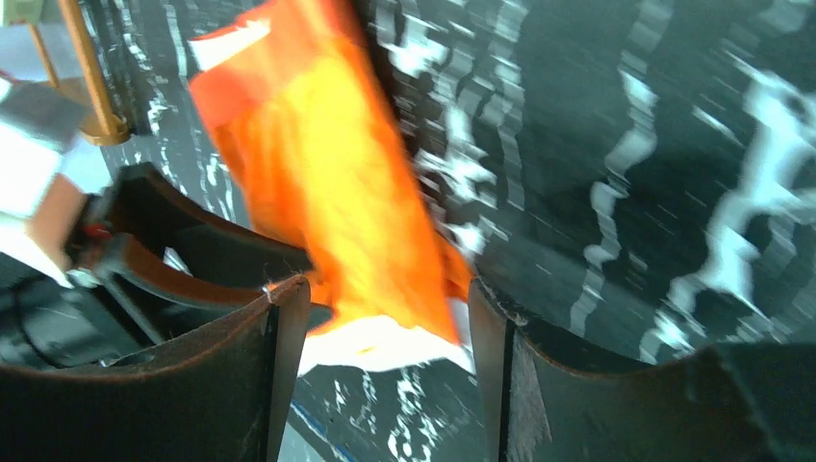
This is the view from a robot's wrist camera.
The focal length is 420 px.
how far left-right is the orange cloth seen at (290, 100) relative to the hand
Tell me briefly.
54mm to the left or so.
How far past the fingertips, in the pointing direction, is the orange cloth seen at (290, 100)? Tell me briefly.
Approximately 115mm.
